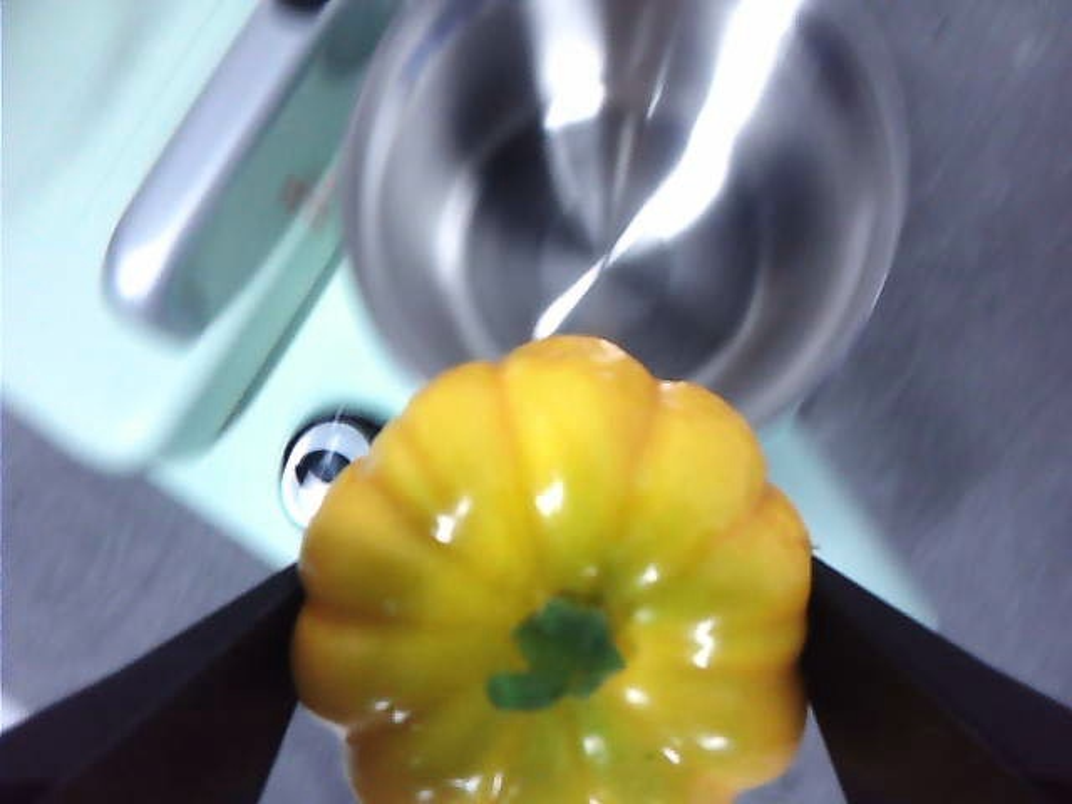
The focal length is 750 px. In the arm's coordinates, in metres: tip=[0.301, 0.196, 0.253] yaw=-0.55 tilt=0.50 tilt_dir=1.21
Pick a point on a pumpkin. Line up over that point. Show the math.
Pumpkin: pixel (553, 580)
Where the gripper would land: (555, 580)
Error right in the picture ≈ 0.002 m
Error up in the picture ≈ 0.004 m
Picture right, in the arm's axes = (cos(yaw), sin(yaw)) = (cos(-0.55), sin(-0.55)) = (0.853, -0.523)
Picture up, in the arm's axes = (-sin(yaw), cos(yaw)) = (0.523, 0.853)
Move = error right · picture right + error up · picture up = 0.002 · (0.853, -0.523) + 0.004 · (0.523, 0.853) = (0.004, 0.002) m
New position = tip + move = (0.301, 0.196) + (0.004, 0.002) = (0.305, 0.198) m
Length of the move = √(0.004² + 0.002²) = 0.004 m
Lined up to begin with (within 0.02 m)? 0.004 < 0.02, so yes
